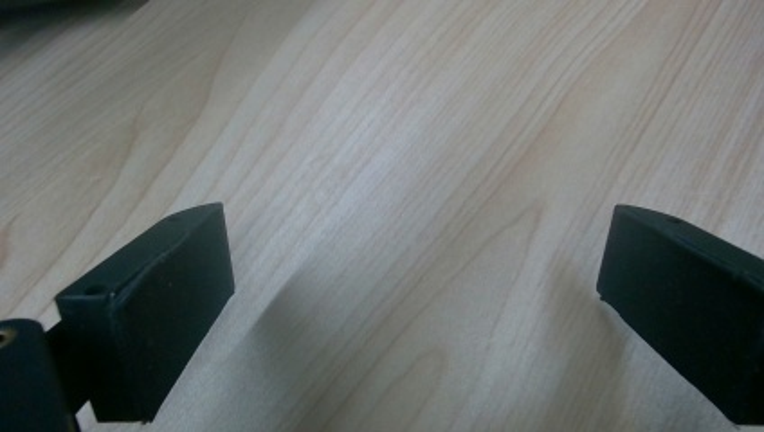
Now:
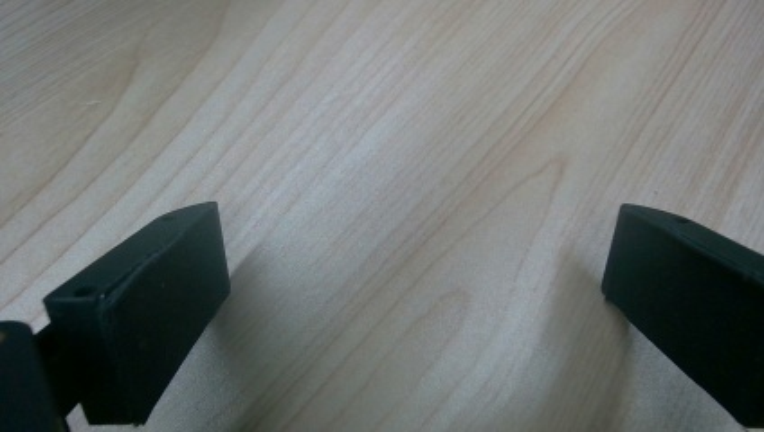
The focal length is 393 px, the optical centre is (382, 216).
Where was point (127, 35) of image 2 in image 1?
[125, 109]
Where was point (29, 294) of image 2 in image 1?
hidden
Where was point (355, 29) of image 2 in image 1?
[334, 86]
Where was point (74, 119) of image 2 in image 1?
[80, 195]
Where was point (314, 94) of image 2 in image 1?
[296, 155]
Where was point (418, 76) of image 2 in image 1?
[395, 129]
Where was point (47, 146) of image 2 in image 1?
[57, 223]
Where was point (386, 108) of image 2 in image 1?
[364, 165]
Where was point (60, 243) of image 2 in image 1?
hidden
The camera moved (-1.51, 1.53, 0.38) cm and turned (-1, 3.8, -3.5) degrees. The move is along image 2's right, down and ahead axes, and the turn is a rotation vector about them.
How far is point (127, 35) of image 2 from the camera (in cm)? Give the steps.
Same point in image 1: (125, 109)
Lens distortion: small
Corrected for the turn = (125, 109) rotated by (1, -3.8, 3.5) degrees = (92, 79)
Parallax in y = 79 - 35 = 44 px
Pixels from centre = 79 - 216 = -137 px
Depth = (focal length * move down - pixels from centre * move ahead) / parallax = (393 * 1.53 - (-137) * 0.38) / 44 = (601.29 - (-52.06)) / 44 = 653.35 / 44 = 14.8 cm
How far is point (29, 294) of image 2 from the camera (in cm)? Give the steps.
Same point in image 1: hidden, so can't triangulate
Depth by eye ≈ 10.4 cm
